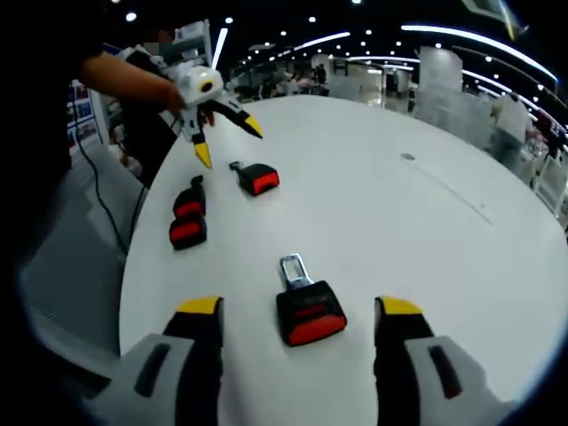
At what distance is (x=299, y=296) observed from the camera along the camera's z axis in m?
0.135

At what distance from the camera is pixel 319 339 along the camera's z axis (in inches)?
5.14

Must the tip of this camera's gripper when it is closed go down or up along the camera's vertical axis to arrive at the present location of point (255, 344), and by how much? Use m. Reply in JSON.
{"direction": "down", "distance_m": 0.048}

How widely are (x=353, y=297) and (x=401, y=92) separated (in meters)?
5.608

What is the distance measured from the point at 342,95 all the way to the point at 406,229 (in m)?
1.816

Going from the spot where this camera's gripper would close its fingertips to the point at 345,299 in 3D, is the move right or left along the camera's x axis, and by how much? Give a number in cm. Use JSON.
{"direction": "right", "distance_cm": 4.9}

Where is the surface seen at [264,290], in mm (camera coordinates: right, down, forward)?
(-24, 72, 174)

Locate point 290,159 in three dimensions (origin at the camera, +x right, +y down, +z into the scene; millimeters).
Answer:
(2, -124, 383)

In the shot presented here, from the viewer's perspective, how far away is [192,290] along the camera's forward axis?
17.5cm

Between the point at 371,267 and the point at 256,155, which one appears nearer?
the point at 371,267

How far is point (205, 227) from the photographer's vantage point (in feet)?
0.761

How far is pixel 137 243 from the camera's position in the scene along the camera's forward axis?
23.5 centimetres

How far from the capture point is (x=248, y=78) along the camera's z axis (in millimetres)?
4269

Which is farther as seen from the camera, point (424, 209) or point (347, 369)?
point (424, 209)

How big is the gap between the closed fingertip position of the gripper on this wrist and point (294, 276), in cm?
5.9

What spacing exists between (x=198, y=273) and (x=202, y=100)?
0.912 ft

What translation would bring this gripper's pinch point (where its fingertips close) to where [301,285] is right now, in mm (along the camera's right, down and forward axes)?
(6, -3, 31)

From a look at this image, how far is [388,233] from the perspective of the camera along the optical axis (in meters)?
0.212

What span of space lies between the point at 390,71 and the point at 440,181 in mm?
5547

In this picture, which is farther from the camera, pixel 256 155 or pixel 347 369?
pixel 256 155

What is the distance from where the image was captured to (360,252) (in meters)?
0.197

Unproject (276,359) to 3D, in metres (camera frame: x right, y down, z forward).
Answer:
(-0.011, 0.118, 0.123)

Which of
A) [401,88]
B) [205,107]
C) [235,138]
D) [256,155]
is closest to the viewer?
[205,107]

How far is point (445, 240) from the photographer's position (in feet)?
0.624

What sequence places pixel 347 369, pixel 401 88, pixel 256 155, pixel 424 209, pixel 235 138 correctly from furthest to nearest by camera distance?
pixel 401 88
pixel 235 138
pixel 256 155
pixel 424 209
pixel 347 369

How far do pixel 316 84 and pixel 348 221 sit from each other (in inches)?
217.43

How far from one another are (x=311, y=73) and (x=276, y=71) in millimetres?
1041
